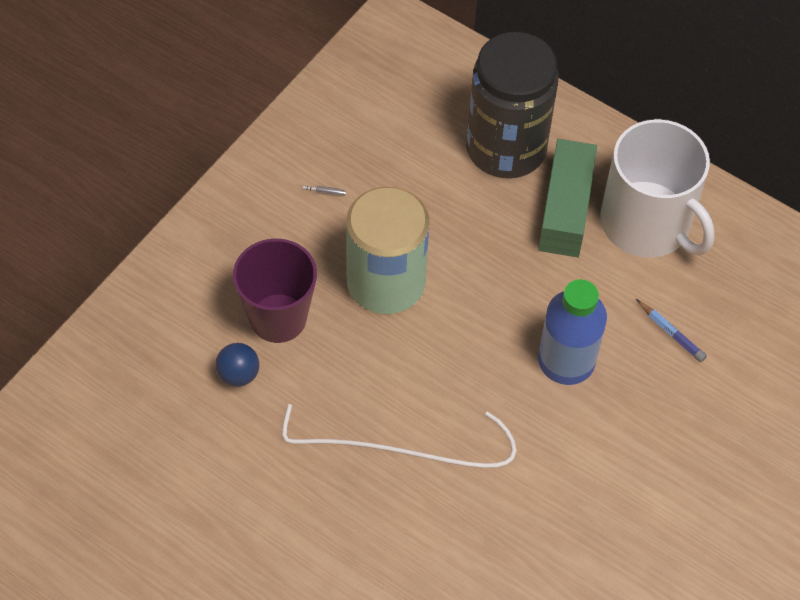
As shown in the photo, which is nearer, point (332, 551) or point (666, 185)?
point (332, 551)

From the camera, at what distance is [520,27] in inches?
82.39

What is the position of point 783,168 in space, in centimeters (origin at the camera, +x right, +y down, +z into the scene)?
(44.4, -15.2, 198.5)

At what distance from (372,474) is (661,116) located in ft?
2.418

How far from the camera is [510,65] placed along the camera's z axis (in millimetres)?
1577

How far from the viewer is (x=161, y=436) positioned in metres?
1.528

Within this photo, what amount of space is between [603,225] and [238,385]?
38.6cm

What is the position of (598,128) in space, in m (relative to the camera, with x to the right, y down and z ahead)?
(0.198, -0.171, 1.712)

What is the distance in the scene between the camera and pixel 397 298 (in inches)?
61.79

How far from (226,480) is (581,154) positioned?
18.20 inches

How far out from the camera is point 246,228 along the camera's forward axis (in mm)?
1642

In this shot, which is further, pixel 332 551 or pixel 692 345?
pixel 692 345

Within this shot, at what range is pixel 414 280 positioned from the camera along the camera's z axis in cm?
155.9

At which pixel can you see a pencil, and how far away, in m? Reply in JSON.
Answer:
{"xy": [674, 332], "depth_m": 1.584}

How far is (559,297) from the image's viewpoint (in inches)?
59.08

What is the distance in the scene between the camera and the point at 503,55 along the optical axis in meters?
1.582

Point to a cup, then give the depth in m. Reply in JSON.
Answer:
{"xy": [276, 285], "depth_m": 1.590}

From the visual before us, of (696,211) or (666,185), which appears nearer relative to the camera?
(696,211)

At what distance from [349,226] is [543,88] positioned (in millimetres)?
223
